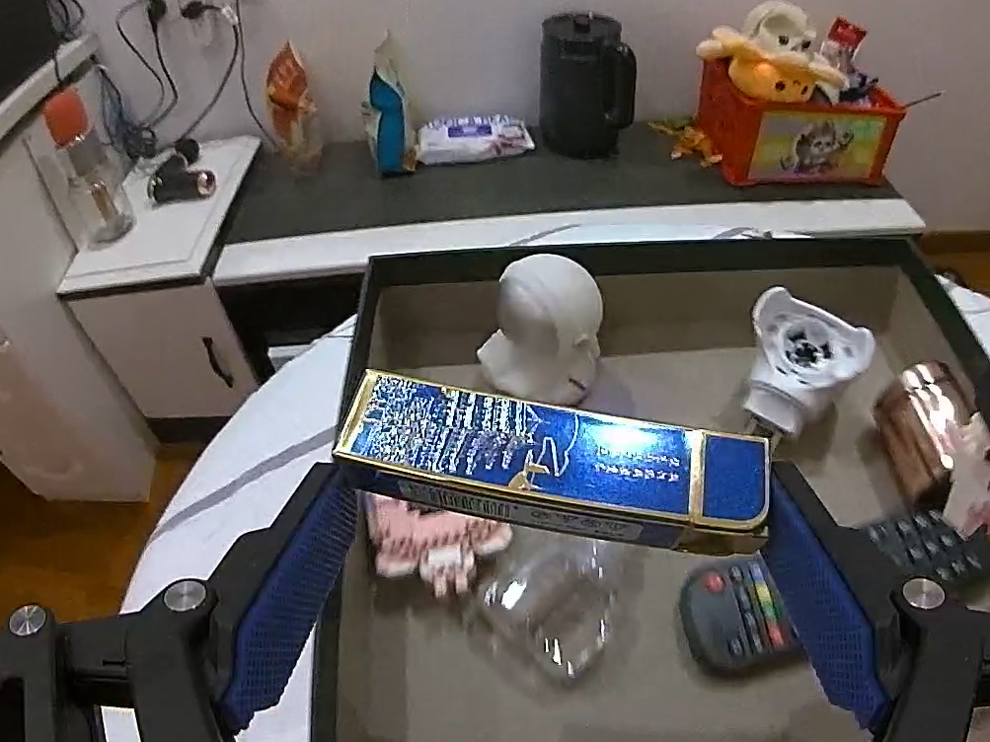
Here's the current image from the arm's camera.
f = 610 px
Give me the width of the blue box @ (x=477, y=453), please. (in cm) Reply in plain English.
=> roughly 2.2cm
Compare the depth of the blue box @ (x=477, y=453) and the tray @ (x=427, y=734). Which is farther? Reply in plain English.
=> I think the tray.
